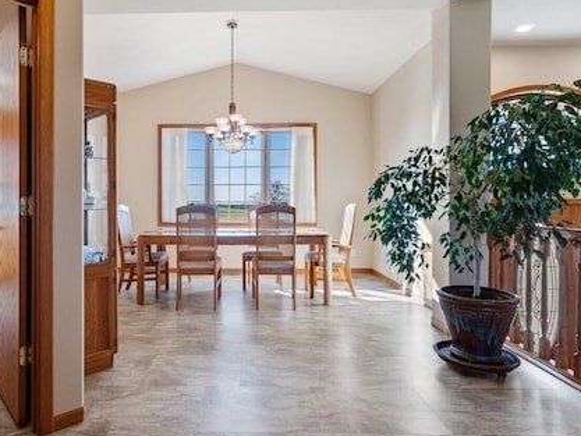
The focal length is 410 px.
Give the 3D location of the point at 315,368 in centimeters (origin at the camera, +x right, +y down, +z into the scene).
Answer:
(15, 98, 274)

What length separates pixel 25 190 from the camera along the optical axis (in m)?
1.78

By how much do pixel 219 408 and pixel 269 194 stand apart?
14.6ft

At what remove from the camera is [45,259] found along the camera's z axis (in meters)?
1.76

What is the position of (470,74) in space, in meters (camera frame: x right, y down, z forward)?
(1.43, -1.17, 3.46)

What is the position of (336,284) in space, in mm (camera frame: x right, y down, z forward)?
(583, 892, 5616)

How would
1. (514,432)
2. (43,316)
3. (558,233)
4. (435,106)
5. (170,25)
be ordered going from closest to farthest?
(43,316) < (514,432) < (558,233) < (435,106) < (170,25)

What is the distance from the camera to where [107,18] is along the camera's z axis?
12.5ft

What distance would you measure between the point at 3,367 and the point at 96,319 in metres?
0.57

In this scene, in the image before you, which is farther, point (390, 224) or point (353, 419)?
point (390, 224)

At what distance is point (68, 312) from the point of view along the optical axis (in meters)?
1.87

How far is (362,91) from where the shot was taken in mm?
6361

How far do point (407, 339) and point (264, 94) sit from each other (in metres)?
4.27

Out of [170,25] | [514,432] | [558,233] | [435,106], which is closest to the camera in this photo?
[514,432]

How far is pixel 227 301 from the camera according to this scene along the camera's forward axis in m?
4.44

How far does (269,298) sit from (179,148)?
292 centimetres

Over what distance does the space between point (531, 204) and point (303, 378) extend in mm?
1678

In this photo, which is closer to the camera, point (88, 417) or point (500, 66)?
point (88, 417)

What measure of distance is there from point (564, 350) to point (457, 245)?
0.86 metres

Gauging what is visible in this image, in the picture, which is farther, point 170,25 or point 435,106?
point 170,25

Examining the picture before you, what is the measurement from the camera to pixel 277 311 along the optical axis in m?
4.11

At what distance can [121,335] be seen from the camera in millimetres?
3204

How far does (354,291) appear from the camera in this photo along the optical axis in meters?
4.93
